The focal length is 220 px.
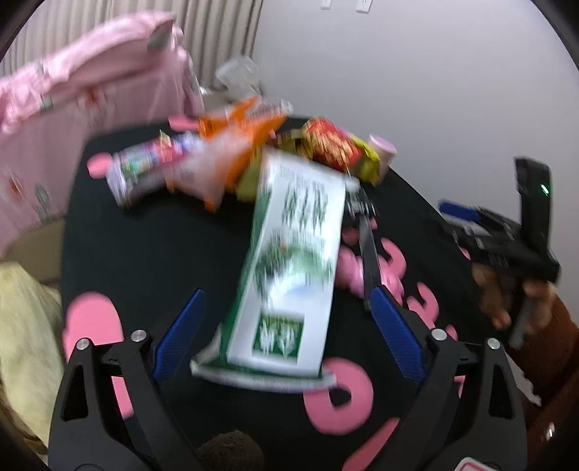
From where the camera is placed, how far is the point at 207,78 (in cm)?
167.0

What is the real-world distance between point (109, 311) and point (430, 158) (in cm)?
86.8

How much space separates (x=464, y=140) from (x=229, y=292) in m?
0.758

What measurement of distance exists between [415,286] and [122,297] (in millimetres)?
281

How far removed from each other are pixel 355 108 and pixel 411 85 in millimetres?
323

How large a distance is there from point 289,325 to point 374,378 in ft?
0.309

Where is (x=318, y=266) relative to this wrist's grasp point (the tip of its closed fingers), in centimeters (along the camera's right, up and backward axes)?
(2.0, 1.3, -0.3)

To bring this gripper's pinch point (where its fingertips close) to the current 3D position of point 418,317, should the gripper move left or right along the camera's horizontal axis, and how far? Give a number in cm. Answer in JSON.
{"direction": "right", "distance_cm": 5.6}

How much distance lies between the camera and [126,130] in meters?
0.262

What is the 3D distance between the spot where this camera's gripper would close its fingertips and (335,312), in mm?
64

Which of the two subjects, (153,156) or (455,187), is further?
(455,187)

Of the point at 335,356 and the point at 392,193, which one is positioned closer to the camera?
the point at 335,356

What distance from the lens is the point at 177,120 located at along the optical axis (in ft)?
1.029

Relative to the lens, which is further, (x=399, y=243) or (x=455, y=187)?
(x=455, y=187)

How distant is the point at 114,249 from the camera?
147 millimetres

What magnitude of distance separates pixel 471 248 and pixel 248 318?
0.596 ft

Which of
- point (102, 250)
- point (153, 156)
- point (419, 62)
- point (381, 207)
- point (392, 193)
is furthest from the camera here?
point (419, 62)

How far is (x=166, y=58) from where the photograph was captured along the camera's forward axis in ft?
0.991

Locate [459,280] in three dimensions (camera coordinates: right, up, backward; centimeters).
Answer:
(25.0, -7.1, -24.4)

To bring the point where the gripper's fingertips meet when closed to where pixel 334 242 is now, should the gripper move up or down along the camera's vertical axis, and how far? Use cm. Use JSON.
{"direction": "up", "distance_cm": 2.8}

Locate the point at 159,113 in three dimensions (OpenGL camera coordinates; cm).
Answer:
(-24.2, 22.4, -32.6)

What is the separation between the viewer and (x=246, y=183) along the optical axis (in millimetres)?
183

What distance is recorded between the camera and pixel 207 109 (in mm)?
1458

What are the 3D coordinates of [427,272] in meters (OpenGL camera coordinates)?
(0.177, -0.052, -0.236)

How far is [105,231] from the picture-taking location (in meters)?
0.153

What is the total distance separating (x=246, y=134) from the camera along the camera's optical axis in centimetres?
16.1

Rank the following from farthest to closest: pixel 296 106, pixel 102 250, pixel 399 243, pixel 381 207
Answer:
1. pixel 296 106
2. pixel 381 207
3. pixel 399 243
4. pixel 102 250
